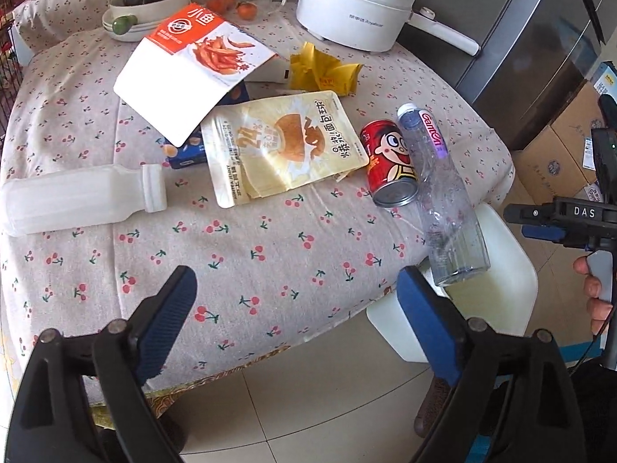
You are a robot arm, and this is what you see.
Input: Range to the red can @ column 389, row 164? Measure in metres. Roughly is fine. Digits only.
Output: 0.25
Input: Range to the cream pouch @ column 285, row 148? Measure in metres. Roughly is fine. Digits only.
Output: 0.25
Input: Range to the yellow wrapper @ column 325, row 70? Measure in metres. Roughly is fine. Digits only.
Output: 0.34
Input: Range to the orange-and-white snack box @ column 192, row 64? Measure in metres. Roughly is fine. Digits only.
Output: 0.22
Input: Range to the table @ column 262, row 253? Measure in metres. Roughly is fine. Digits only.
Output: 0.22
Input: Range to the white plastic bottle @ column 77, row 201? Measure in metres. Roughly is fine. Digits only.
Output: 0.16
